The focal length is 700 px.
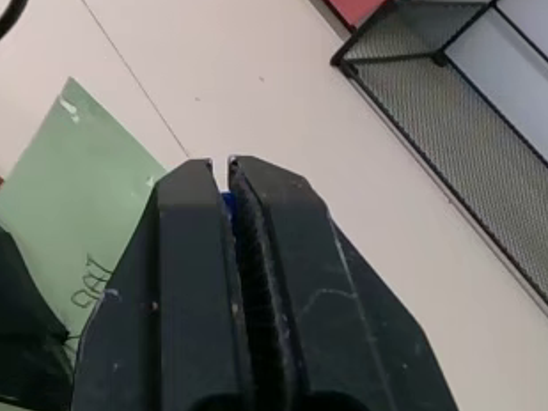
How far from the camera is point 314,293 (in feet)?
0.23

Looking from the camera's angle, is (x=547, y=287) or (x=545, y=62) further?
(x=545, y=62)

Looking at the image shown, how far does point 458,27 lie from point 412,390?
66.9 cm

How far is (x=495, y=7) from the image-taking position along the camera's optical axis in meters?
0.68

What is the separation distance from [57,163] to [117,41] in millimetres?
288

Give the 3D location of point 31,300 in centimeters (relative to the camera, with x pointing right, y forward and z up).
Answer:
(-3.9, 11.1, -1.6)

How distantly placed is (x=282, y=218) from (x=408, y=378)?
0.02 metres

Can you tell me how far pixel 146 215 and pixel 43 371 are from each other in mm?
46

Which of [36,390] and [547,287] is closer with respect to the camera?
[36,390]

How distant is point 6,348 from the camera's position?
0.11 meters

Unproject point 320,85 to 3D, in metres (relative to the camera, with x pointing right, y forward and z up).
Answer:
(0.033, 0.524, 0.089)

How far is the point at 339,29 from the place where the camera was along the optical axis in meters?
0.61

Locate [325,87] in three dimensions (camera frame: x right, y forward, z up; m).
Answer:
(0.037, 0.526, 0.088)

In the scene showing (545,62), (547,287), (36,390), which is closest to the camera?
(36,390)

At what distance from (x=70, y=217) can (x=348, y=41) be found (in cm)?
45.7

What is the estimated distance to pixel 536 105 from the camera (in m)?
0.68

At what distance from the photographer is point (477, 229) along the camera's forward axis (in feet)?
1.75

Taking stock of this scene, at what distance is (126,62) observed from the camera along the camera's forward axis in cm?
38.8

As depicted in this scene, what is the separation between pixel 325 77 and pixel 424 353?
48.0 cm

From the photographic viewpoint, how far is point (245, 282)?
3.10 inches

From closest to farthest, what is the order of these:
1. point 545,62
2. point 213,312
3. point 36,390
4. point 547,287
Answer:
point 213,312
point 36,390
point 547,287
point 545,62

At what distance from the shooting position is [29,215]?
123 mm

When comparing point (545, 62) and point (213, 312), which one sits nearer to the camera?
point (213, 312)
